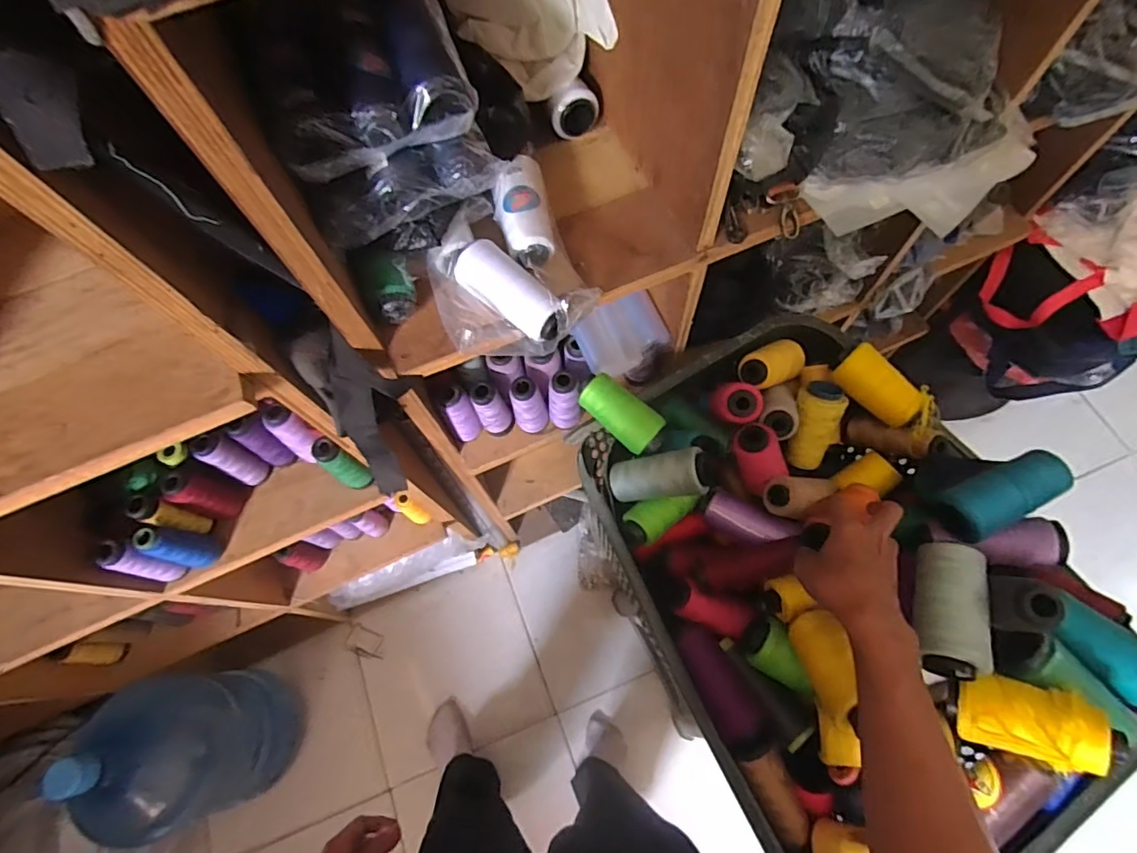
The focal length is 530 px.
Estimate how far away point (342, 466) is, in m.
0.68
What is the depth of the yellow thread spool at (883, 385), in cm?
60.5
